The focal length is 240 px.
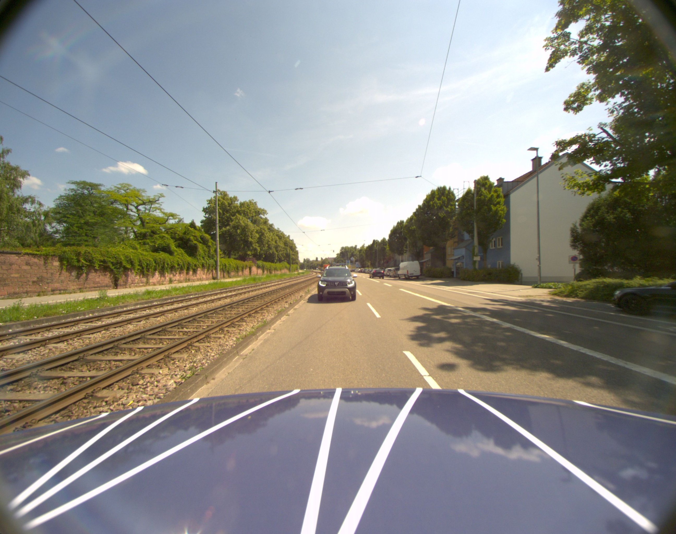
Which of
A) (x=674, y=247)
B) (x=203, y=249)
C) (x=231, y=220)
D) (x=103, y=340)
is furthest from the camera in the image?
(x=231, y=220)

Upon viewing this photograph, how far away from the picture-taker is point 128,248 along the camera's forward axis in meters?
17.5

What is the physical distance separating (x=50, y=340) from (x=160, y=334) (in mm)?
2685

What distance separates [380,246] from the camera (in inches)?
2997

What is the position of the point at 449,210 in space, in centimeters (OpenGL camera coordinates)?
(1516, 819, -3278)

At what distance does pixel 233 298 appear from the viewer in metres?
13.7

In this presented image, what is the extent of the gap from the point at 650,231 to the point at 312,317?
18.3m

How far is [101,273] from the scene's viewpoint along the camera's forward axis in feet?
46.9

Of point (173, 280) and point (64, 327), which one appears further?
point (173, 280)

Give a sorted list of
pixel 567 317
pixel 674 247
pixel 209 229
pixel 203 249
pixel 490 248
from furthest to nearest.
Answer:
pixel 209 229
pixel 490 248
pixel 203 249
pixel 674 247
pixel 567 317

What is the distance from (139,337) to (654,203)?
23.2 metres

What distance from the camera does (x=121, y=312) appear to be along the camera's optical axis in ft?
30.4

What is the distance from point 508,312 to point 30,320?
14.9 meters

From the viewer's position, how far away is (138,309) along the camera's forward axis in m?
10.00

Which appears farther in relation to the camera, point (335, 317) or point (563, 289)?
point (563, 289)

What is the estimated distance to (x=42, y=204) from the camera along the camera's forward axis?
27.7 meters

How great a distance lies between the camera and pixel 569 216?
80.9ft

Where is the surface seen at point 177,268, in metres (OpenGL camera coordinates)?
(-14.39, 0.09, -21.13)

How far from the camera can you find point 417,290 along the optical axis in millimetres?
16372

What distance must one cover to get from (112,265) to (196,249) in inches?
368

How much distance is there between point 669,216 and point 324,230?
958 inches

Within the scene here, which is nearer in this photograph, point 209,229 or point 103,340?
point 103,340

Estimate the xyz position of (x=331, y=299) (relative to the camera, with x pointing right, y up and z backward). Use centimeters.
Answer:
(-35, -136, -1078)
